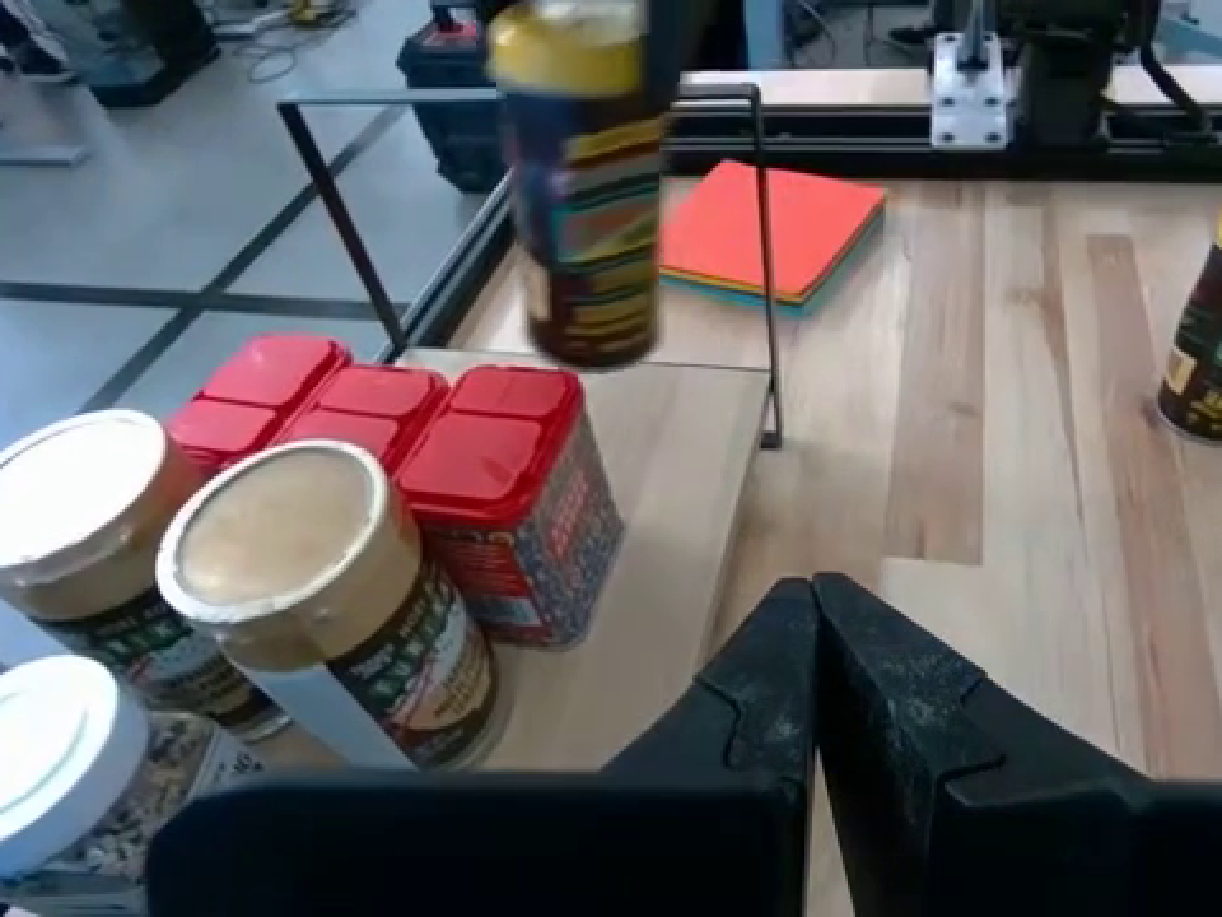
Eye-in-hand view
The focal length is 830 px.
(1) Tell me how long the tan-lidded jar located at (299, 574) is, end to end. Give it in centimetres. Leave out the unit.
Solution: 11.6
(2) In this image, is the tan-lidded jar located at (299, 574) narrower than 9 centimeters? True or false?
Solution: True.
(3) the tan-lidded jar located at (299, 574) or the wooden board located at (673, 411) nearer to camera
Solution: tan-lidded jar
